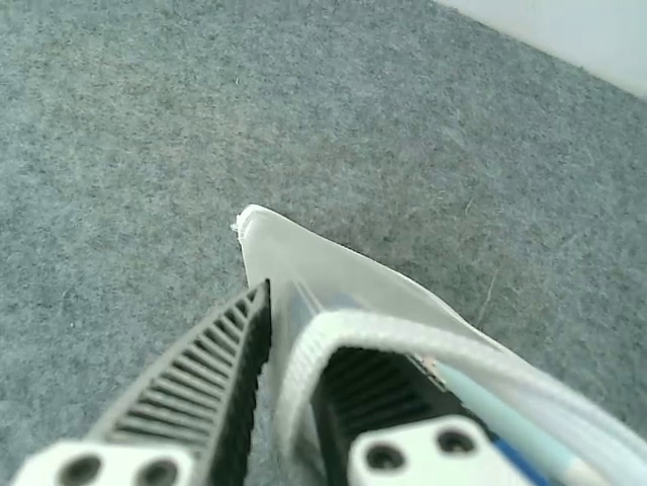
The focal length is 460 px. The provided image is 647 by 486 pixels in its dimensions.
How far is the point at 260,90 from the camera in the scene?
0.372 m

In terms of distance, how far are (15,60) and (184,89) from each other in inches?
5.00

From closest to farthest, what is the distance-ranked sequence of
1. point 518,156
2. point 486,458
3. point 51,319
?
point 486,458 < point 51,319 < point 518,156

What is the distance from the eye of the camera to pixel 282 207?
33.9cm

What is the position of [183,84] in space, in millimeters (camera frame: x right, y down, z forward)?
(-112, -129, 364)

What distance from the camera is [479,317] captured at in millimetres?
316

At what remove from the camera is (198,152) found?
1.133 feet

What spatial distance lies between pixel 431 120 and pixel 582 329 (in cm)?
19.6

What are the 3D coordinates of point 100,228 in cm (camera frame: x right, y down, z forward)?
(-15.1, -1.3, 30.8)

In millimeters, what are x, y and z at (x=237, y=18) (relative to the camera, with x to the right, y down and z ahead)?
(-73, -193, 387)

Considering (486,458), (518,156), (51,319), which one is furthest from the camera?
(518,156)

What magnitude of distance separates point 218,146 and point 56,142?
11.3cm

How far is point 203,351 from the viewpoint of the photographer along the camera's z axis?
0.340ft

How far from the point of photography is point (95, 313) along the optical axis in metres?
0.288

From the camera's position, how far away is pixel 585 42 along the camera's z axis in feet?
1.386

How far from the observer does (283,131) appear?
36.3 cm

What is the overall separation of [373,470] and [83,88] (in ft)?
1.219

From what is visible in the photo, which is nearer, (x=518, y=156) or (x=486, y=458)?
(x=486, y=458)

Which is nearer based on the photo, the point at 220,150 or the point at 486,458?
the point at 486,458

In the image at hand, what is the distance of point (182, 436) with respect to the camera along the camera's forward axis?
0.080 meters

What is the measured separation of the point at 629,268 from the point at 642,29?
0.218 metres

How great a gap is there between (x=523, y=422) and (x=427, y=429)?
41 millimetres
